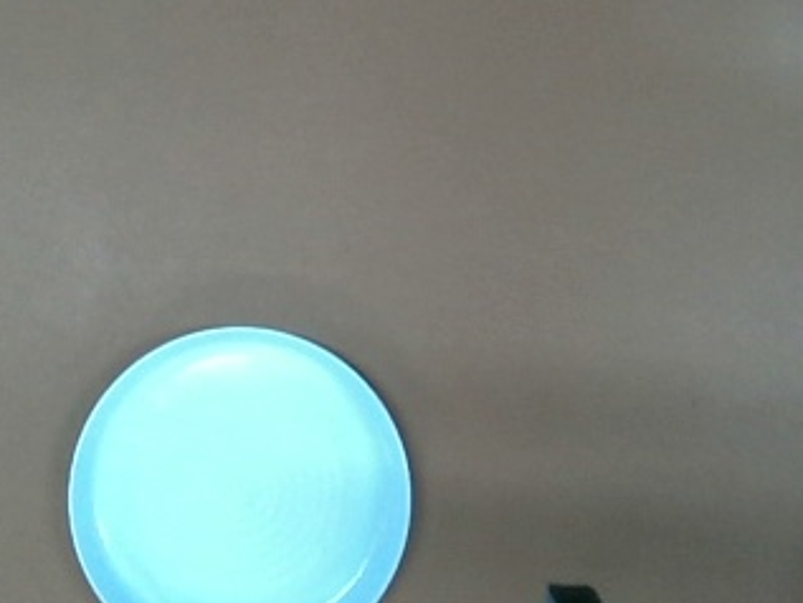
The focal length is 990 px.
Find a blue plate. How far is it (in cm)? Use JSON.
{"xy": [241, 492], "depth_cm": 54.5}
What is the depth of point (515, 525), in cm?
54.8
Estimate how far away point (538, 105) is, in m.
0.561
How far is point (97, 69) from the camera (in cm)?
56.4
